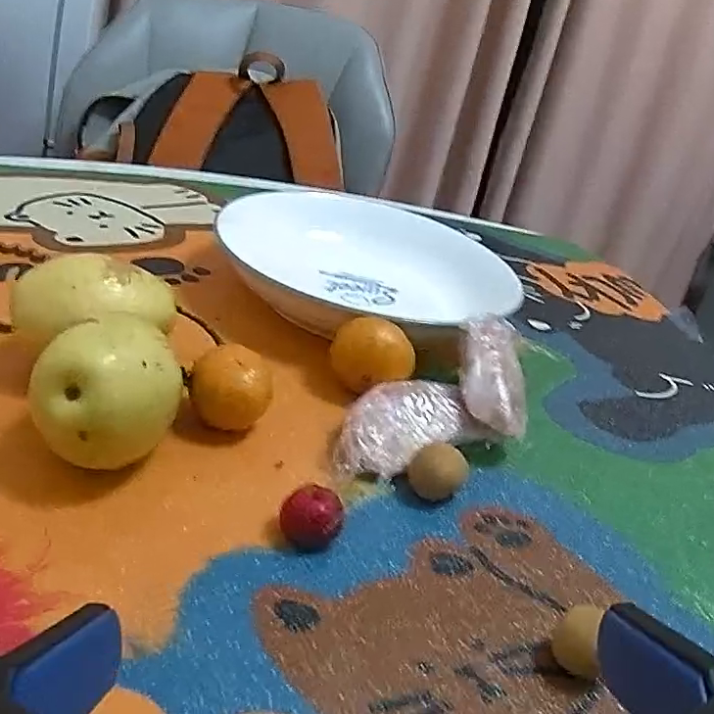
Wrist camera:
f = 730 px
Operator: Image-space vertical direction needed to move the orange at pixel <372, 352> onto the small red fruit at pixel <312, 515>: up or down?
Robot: down
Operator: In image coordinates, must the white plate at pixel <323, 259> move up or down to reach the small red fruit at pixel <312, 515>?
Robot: down
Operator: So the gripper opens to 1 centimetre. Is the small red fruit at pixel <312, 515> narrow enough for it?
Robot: no
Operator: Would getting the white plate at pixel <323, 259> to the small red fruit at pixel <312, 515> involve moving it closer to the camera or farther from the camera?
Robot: closer
